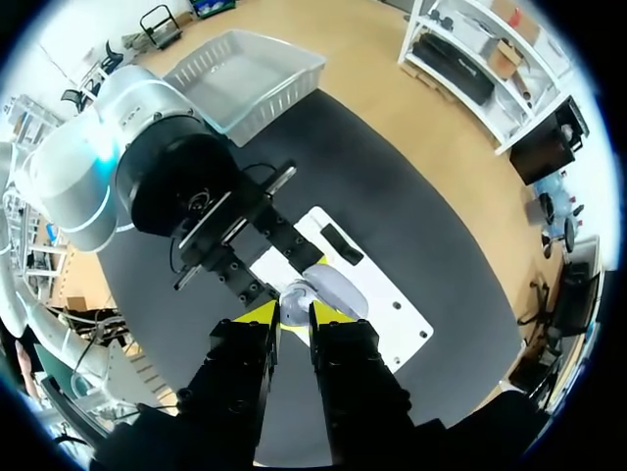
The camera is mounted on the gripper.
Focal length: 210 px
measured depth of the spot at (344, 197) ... 32 cm
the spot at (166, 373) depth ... 29 cm
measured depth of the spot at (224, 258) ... 14 cm
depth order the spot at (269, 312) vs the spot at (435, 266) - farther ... the spot at (435, 266)
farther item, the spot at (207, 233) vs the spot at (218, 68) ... the spot at (218, 68)
